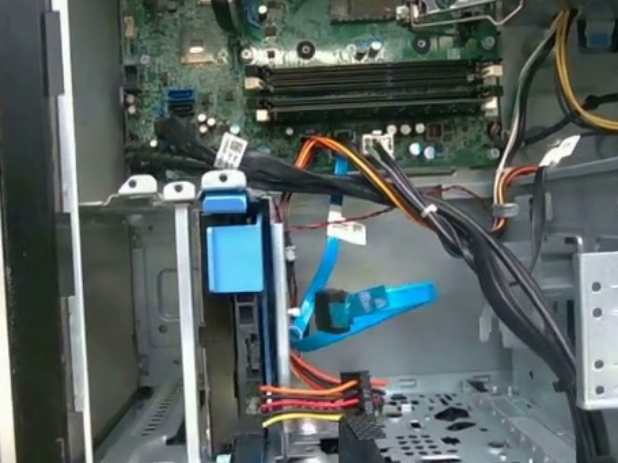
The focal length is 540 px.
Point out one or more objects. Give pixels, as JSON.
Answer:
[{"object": "flat light-blue data cable", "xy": [374, 303]}]

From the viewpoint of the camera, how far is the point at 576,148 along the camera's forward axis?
0.278 meters

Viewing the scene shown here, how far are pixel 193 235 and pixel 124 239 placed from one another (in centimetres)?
14.4

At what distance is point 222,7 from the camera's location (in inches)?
11.39

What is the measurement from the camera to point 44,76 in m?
0.191

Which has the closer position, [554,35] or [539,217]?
[539,217]

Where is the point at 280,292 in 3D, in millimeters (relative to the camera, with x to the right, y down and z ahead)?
(-12, 25, 223)

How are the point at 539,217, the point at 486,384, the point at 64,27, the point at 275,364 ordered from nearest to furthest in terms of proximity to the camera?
1. the point at 64,27
2. the point at 275,364
3. the point at 539,217
4. the point at 486,384

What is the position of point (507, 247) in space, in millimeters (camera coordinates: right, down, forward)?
(103, 9, 289)

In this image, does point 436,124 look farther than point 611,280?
Yes

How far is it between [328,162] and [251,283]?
0.457ft

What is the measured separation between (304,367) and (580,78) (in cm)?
26.8

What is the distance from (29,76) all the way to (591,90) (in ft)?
1.127

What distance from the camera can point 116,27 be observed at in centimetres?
33.7

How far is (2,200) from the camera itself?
189 mm

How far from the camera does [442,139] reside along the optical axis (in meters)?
0.354

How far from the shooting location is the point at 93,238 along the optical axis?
28.2cm

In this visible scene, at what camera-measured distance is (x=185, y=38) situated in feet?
1.133
